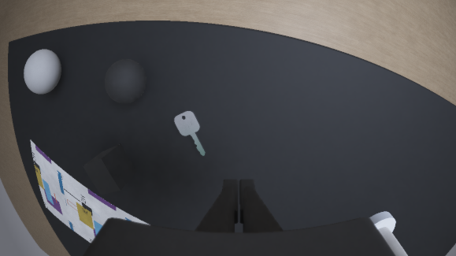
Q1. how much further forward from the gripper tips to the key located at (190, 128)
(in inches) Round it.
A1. About 3 in along the axis.

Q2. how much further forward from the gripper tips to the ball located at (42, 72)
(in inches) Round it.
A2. About 2 in along the axis.

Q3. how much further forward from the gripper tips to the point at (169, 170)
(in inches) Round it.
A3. About 3 in along the axis.

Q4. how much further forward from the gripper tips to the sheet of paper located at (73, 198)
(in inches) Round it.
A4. About 3 in along the axis.

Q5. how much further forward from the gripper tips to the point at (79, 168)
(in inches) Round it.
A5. About 3 in along the axis.

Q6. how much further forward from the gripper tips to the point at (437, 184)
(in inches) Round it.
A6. About 3 in along the axis.

